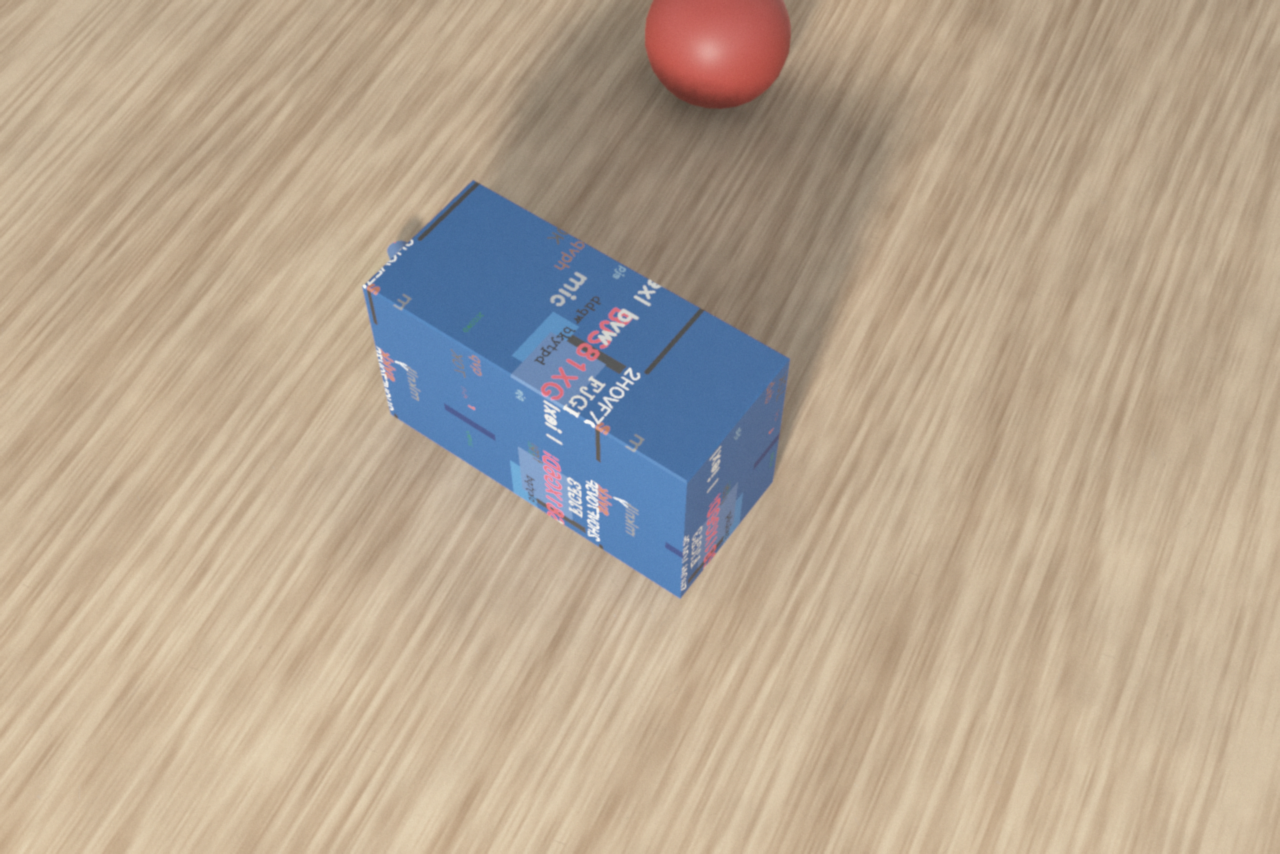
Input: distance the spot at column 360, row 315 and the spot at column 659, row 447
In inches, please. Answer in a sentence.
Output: Going straight from the spot at column 360, row 315 to the spot at column 659, row 447 covers 8.0 in.
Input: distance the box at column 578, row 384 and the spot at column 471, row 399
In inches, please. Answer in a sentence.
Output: Going straight from the box at column 578, row 384 to the spot at column 471, row 399 covers 2.2 in.
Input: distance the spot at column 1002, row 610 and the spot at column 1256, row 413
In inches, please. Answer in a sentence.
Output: Going straight from the spot at column 1002, row 610 to the spot at column 1256, row 413 covers 6.0 in.
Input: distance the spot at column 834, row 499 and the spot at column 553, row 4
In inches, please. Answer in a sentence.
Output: Going straight from the spot at column 834, row 499 to the spot at column 553, row 4 covers 12.6 in.
